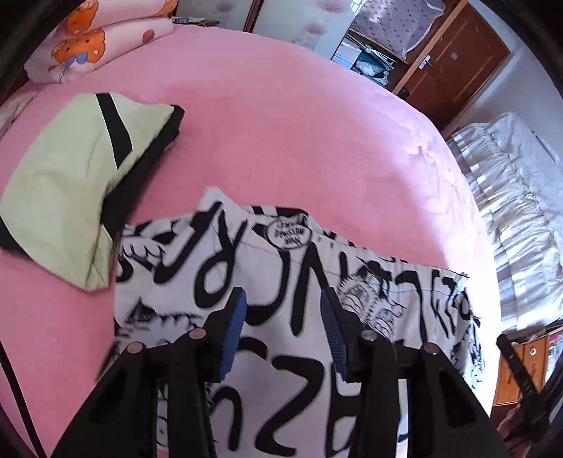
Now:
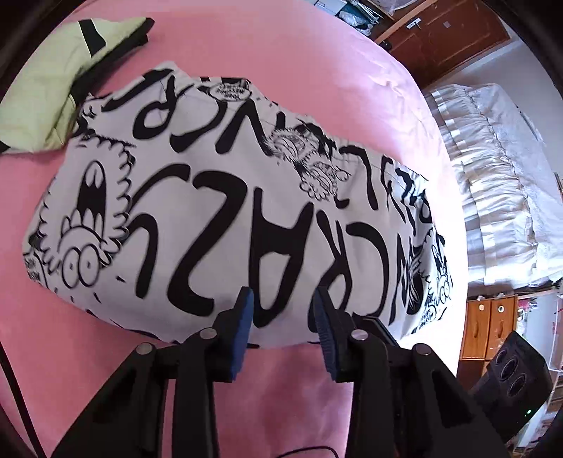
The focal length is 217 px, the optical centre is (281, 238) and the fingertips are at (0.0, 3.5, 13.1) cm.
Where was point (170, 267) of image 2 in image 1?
[256, 427]
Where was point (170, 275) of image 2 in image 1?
[256, 433]
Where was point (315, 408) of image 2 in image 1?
out of view
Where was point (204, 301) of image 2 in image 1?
[288, 449]
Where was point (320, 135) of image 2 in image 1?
[379, 273]
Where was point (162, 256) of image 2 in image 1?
[247, 423]
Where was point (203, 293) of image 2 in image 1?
[287, 445]
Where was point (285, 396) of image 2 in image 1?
out of view
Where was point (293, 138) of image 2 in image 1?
[358, 290]
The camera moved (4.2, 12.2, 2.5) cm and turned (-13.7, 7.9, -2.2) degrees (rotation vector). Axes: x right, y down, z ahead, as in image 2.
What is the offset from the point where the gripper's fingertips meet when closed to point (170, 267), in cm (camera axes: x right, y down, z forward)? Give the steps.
In image 1: (256, 427)
Lens distortion: too large to triangulate
Estimated depth ≈ 16.1 cm
Right of the camera ≈ -9.2 cm
Down from the camera ≈ 2.4 cm
From the fingertips = (right, down, depth) − fingertips = (-9.2, 2.4, 16.1) − (0.0, 3.5, 13.1) = (-9.2, -1.1, 3.0) cm
Between the fingers? no
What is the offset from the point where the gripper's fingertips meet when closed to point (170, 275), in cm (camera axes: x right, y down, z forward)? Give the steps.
In image 1: (256, 433)
Lens distortion: too large to triangulate
Estimated depth ≈ 16.0 cm
Right of the camera ≈ -9.1 cm
Down from the camera ≈ 3.1 cm
From the fingertips = (right, down, depth) − fingertips = (-9.1, 3.1, 16.0) − (0.0, 3.5, 13.1) = (-9.1, -0.4, 2.9) cm
Between the fingers? no
